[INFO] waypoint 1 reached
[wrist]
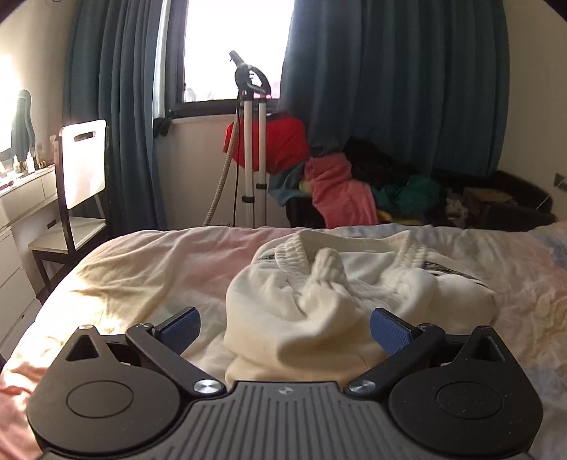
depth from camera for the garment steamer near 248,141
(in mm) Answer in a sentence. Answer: The distance from the camera to the garment steamer near 248,141 is 934 mm.
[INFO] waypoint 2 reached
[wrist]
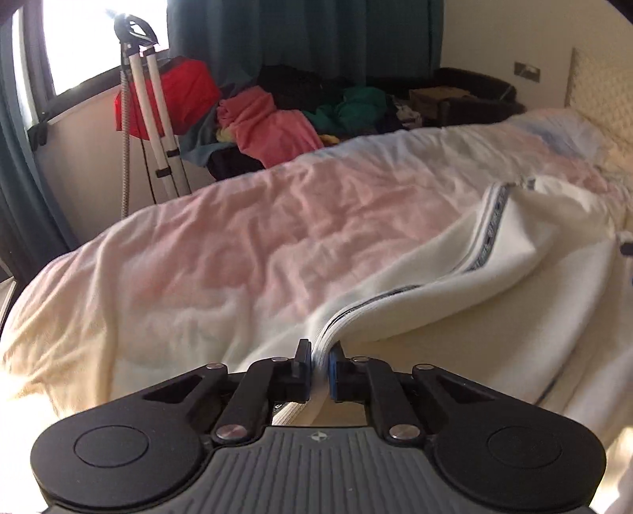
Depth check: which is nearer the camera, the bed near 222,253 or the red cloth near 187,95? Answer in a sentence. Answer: Of the bed near 222,253 and the red cloth near 187,95, nearest the camera position is the bed.
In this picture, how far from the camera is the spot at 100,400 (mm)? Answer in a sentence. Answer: The depth of the spot at 100,400 is 165 mm.
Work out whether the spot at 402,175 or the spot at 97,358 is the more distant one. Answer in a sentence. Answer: As for the spot at 402,175 and the spot at 97,358, the farther away is the spot at 402,175.
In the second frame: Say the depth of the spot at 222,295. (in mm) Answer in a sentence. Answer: The spot at 222,295 has a depth from the camera of 252 mm.
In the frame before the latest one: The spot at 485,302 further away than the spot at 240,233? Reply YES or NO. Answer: NO
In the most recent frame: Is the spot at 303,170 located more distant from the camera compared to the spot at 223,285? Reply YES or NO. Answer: YES
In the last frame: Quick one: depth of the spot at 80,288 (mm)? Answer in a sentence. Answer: The distance between the camera and the spot at 80,288 comes out to 226 mm.
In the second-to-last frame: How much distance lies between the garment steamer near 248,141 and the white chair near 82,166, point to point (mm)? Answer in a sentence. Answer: A string stretched from the garment steamer near 248,141 to the white chair near 82,166 would measure 742 mm.
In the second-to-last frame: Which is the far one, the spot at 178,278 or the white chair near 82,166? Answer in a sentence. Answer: Comparing the white chair near 82,166 and the spot at 178,278, the more distant object is the white chair near 82,166.
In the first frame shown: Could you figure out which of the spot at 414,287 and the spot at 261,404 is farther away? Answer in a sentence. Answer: As for the spot at 414,287 and the spot at 261,404, the farther away is the spot at 414,287.
